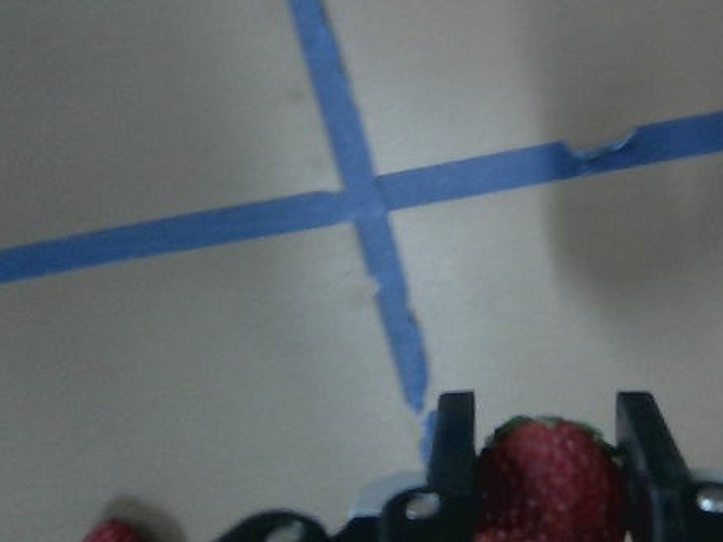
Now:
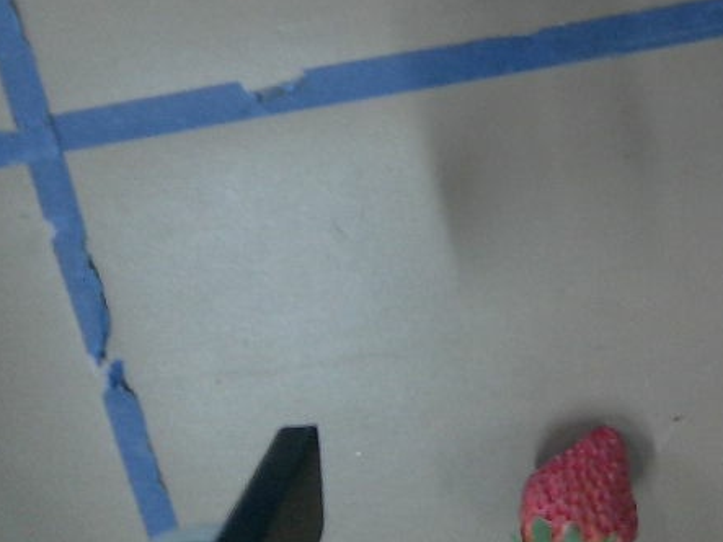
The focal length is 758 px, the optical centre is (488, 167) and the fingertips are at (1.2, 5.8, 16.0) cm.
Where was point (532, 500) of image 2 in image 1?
out of view
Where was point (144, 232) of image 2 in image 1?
[468, 288]
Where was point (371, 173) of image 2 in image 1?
[703, 230]
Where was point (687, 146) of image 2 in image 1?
out of view
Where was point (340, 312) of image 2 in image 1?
[663, 367]
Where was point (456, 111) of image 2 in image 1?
out of view
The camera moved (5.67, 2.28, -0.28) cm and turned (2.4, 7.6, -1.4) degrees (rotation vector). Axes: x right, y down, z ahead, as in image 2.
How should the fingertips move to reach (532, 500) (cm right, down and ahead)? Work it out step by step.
Same point in image 1: out of view, so can't triangulate
Estimated depth ≈ 19.6 cm
Right of the camera = (x − centre x) × depth ÷ focal length = (532 − 488) × 19.6 ÷ 758 = 1.1 cm
Down from the camera = (y − centre y) × depth ÷ focal length = (500 − 167) × 19.6 ÷ 758 = 8.6 cm
From the fingertips = (right, down, depth) − fingertips = (1.1, 8.6, 19.6) − (1.2, 5.8, 16.0) = (-0.1, 2.8, 3.6) cm
Would closing now pinch that exact spot? no
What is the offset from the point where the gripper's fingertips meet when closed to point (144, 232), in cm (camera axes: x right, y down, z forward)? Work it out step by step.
Same point in image 1: (468, 288)
Lens distortion: small
Without the rotation = (468, 288) rotated by (-2.4, -7.6, 1.4) degrees = (362, 321)
Shift in x = 362 − 144 = 218 px
Pixels from centre = 362 − 488 = -126 px
Depth = (focal length × move right − pixels from centre × move ahead) ÷ shift = (758 × 5.67 − (-126) × (-0.28)) ÷ 218 = (4297.86 − 35.28) ÷ 218 = 4262.58 ÷ 218 = 19.6 cm
Right of the camera = (x − centre x) × depth ÷ focal length = (144 − 488) × 19.6 ÷ 758 = -8.9 cm
Down from the camera = (y − centre y) × depth ÷ focal length = (232 − 167) × 19.6 ÷ 758 = 1.7 cm
From the fingertips = (right, down, depth) − fingertips = (-8.9, 1.7, 19.6) − (1.2, 5.8, 16.0) = (-10.1, -4.1, 3.6) cm
Would closing now pinch that exact spot? no
